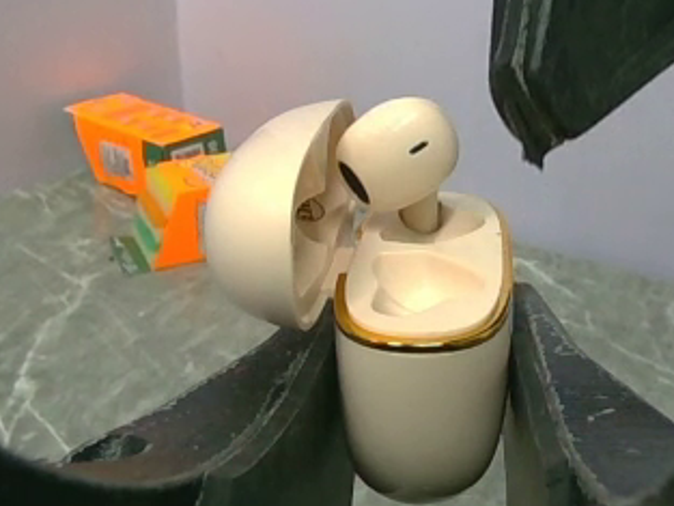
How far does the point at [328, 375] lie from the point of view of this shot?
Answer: Approximately 10.7 centimetres.
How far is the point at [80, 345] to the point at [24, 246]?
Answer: approx 17.3 centimetres
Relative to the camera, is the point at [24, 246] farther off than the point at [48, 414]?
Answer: Yes
